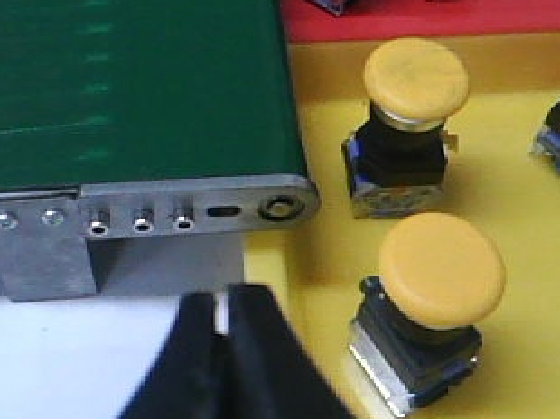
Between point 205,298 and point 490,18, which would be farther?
point 490,18

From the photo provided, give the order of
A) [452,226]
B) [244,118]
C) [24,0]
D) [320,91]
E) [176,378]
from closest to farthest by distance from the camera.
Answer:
[176,378]
[452,226]
[244,118]
[24,0]
[320,91]

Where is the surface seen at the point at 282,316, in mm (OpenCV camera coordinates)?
(0, 12, 105)

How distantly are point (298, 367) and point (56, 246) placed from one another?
9.25 inches

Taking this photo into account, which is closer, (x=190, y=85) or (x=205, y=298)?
(x=205, y=298)

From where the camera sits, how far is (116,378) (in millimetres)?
333

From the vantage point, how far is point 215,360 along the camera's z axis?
0.310 feet

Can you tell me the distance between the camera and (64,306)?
0.347 meters

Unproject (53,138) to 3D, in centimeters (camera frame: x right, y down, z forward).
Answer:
(-7.8, -2.4, 30.1)

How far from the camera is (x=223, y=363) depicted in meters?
0.094

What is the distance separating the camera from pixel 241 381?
9.1 centimetres

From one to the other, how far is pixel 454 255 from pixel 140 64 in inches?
5.24

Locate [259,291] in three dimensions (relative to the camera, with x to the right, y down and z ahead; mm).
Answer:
(-3, 10, 115)

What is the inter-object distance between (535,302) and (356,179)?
8.3 centimetres

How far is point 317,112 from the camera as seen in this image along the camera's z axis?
0.403m

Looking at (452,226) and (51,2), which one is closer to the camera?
(452,226)

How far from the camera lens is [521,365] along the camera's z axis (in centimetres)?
34.2

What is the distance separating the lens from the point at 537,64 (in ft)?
1.328

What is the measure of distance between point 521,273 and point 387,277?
4.34 inches

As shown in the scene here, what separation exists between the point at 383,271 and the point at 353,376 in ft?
0.247

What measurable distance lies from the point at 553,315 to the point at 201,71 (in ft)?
0.539

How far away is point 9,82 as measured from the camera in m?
0.314

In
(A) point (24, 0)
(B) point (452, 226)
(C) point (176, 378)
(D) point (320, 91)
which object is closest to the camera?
(C) point (176, 378)
